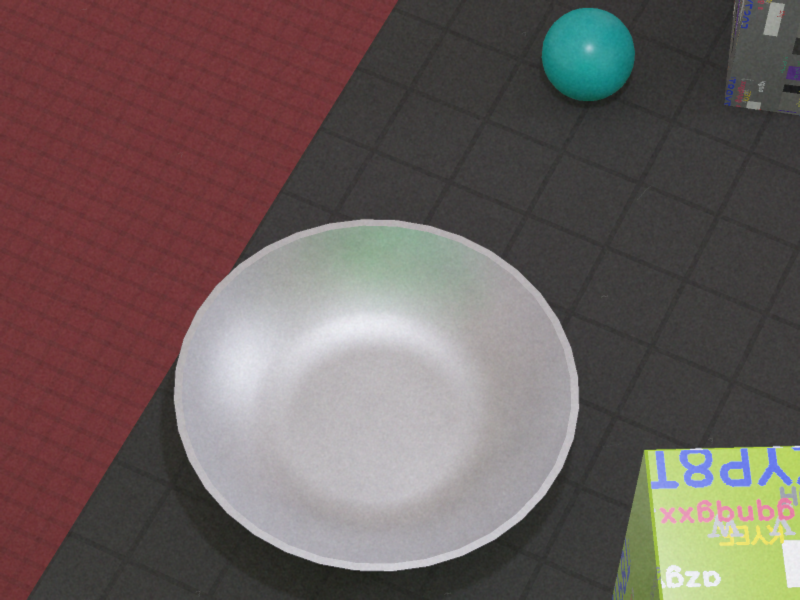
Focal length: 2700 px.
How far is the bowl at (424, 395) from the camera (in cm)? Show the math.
True size ≈ 15.7 cm
Edges: (174, 395), (578, 395)
Size in pixels = 578 - 174 = 404 px
Depth = focal length · true size / size in pixels = 2700 · 15.7 / 404 = 104.9 cm
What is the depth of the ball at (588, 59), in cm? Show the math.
True size ≈ 3.9 cm
Edges: (588, 8), (588, 100)
Size in pixels = 100 - 8 = 92 px
Depth = focal length · true size / size in pixels = 2700 · 3.9 / 92 = 114.5 cm
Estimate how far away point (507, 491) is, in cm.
105.0
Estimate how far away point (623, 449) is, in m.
1.081
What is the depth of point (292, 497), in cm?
105.9
